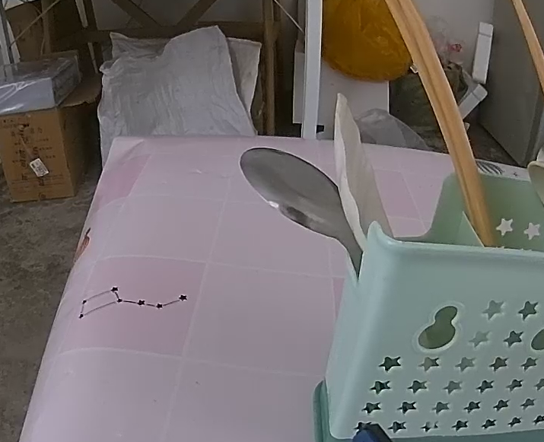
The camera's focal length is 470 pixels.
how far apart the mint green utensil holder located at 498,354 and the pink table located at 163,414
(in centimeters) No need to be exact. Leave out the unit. 18
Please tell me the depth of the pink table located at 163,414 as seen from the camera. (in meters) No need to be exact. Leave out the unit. 0.25
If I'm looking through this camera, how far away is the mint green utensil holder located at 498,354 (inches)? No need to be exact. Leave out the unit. 7
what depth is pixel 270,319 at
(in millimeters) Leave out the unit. 322
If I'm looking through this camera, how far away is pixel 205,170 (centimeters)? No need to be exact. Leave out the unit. 51
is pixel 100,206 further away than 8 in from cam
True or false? True.
